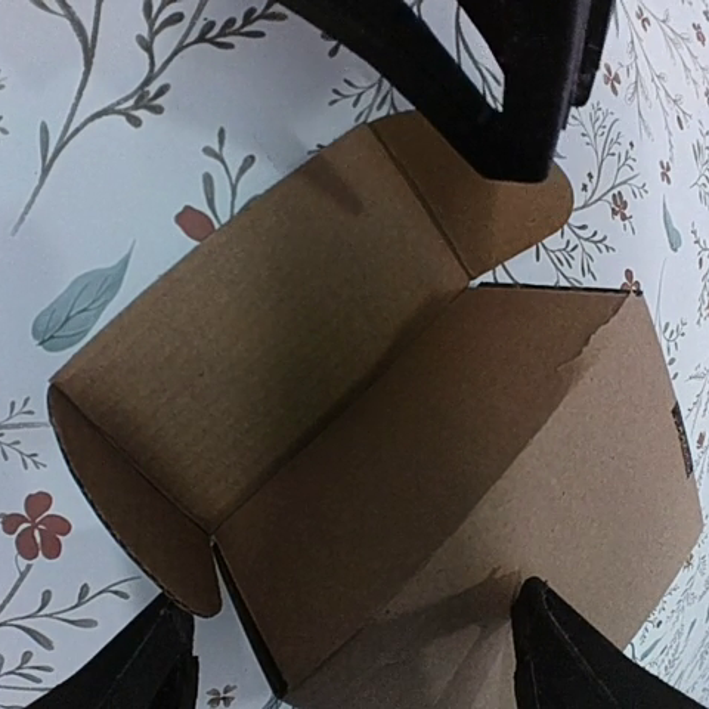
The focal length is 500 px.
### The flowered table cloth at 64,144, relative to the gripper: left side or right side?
Left!

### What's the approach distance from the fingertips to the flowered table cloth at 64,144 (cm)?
4.7 centimetres forward.

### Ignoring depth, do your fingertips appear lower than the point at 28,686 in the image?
No.

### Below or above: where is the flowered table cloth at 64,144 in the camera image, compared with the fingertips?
In the camera image, the flowered table cloth at 64,144 is above the fingertips.

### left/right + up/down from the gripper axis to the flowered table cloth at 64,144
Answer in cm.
Shift 6.7 centimetres left and 9.0 centimetres up.

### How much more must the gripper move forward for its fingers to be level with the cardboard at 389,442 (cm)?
About 3.0 centimetres, forward only.

